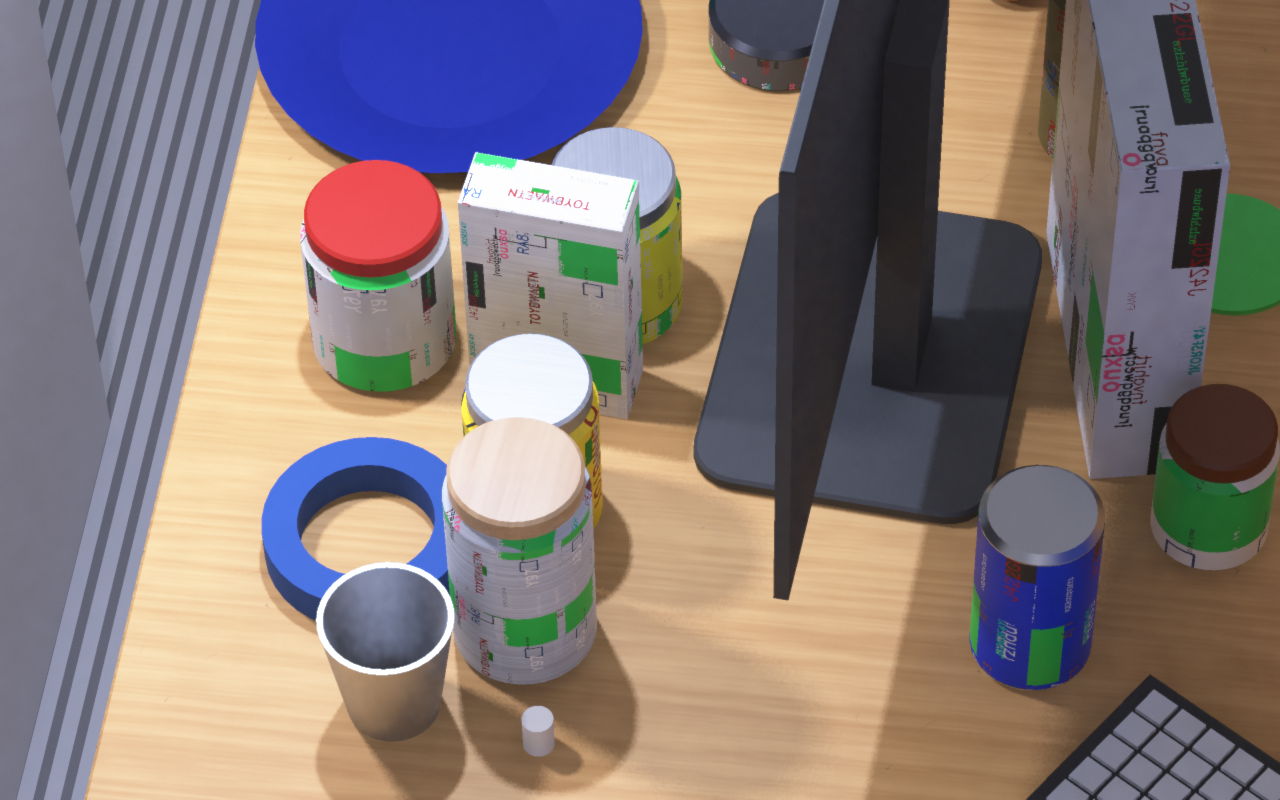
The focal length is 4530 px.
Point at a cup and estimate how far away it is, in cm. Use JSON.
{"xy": [388, 647], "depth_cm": 244.6}
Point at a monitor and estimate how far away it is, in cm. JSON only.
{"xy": [911, 315], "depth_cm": 250.7}
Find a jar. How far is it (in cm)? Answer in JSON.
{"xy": [1215, 477], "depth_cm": 242.3}
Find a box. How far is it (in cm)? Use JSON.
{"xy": [1134, 219], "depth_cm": 235.7}
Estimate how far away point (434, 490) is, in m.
2.504
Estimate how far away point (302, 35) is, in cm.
273.5
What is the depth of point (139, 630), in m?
2.478
